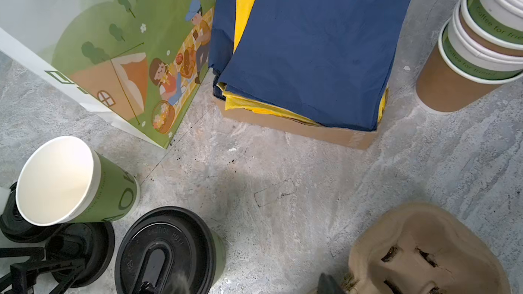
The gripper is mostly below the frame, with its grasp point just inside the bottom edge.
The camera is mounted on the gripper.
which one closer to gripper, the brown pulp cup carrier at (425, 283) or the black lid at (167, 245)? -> black lid
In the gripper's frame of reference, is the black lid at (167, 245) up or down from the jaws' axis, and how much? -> down 7.4 cm
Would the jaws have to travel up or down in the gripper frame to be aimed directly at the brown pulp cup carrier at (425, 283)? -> down
